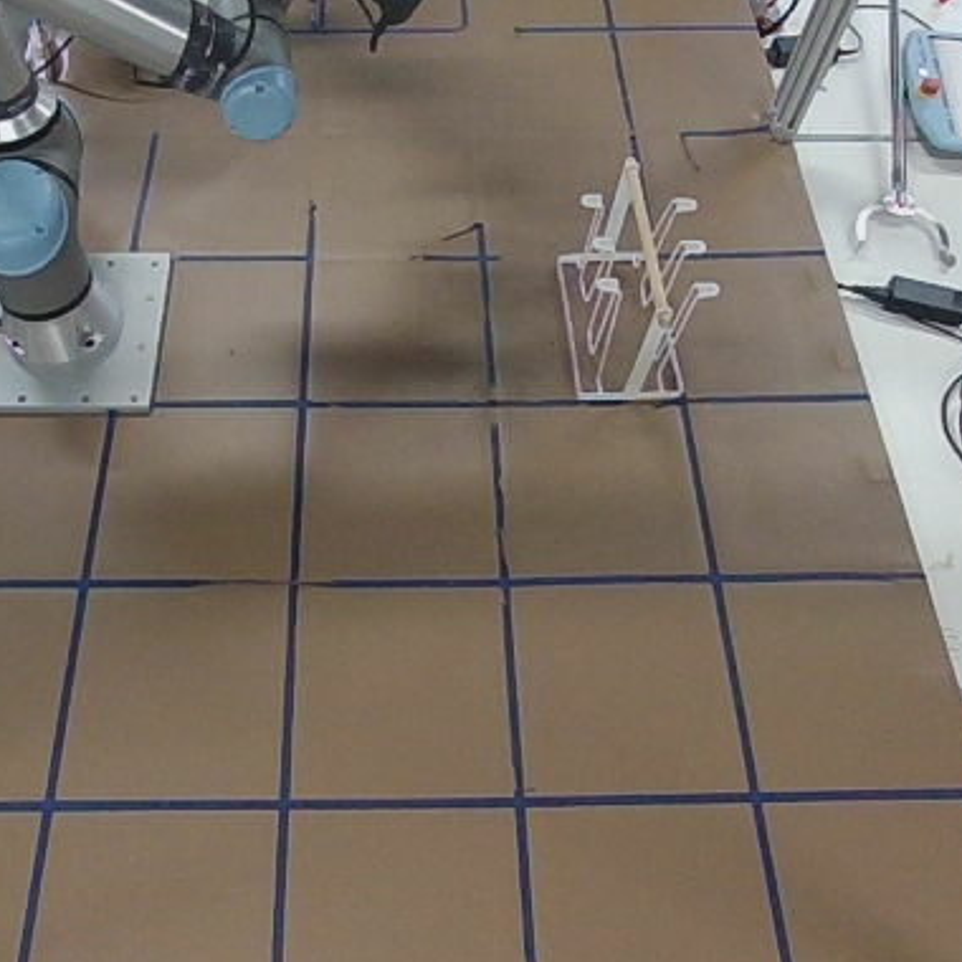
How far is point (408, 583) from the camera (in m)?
1.060
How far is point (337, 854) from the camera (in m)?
0.922
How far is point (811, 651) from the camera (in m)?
1.014
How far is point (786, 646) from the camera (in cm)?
101.8
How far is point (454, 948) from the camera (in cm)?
88.1
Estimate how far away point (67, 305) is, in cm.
112.2
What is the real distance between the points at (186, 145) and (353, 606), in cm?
77.4
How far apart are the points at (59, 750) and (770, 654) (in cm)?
76.4
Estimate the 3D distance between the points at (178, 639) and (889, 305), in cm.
107.7
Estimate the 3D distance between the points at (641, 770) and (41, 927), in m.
0.606
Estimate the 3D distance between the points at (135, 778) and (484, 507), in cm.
48.4
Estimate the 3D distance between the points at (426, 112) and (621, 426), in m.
0.612
